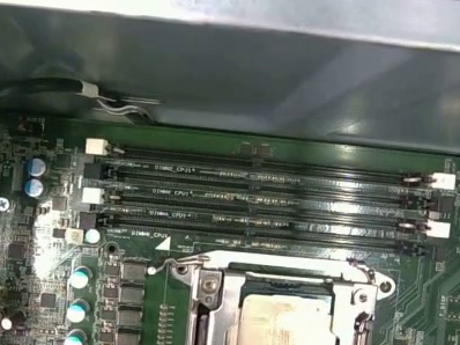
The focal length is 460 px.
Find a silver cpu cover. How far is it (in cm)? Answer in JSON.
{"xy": [289, 318], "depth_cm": 20.2}
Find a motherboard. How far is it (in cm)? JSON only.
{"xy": [366, 281], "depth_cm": 20.8}
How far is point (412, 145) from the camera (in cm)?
20.2
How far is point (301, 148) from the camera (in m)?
0.21
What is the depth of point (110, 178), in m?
0.19
